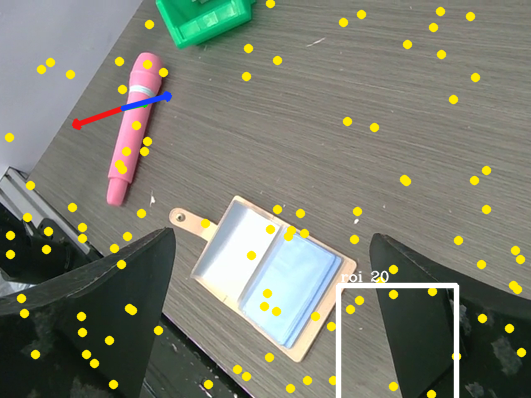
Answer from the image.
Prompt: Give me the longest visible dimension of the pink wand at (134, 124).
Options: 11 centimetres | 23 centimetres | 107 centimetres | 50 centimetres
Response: 23 centimetres

